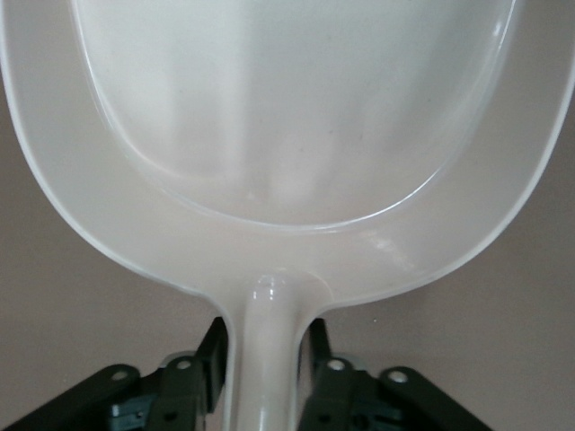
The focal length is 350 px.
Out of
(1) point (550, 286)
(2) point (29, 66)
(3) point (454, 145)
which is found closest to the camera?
(2) point (29, 66)

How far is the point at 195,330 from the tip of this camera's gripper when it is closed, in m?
0.069

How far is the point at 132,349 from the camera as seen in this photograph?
217 millimetres

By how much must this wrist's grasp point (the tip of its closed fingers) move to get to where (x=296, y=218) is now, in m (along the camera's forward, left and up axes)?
(0.013, -0.013, 0.063)

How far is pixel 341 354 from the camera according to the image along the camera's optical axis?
21.5cm

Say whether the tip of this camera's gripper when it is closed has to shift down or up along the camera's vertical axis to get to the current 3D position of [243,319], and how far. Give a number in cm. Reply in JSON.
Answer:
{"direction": "up", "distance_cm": 2.2}

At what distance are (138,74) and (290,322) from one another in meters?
0.130

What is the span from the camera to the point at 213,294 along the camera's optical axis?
0.461 feet

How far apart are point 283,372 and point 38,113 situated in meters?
0.139

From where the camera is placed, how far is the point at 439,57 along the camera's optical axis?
0.157 metres

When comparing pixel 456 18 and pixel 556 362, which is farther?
pixel 556 362

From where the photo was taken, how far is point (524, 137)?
0.472ft

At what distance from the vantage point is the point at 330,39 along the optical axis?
155 millimetres

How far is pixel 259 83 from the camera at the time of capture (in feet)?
0.528

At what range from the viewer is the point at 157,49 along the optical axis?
0.155 meters

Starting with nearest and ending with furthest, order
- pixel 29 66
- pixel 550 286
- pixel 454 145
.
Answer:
pixel 29 66 → pixel 454 145 → pixel 550 286

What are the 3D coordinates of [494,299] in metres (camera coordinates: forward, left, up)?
(0.204, -0.121, -0.047)

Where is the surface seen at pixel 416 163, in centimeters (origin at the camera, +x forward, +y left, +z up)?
(17.0, -6.2, 2.7)

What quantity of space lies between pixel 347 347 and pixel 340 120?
13.6 cm

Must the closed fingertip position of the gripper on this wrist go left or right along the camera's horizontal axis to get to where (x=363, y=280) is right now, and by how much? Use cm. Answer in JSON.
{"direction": "right", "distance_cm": 4.1}

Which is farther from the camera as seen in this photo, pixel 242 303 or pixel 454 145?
pixel 454 145

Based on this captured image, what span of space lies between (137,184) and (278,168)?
6.7cm

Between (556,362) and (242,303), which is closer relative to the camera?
(242,303)

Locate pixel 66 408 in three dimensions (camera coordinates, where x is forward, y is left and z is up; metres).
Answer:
(0.094, 0.061, -0.052)

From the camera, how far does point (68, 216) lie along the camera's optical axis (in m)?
0.130

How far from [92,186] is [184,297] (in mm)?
90
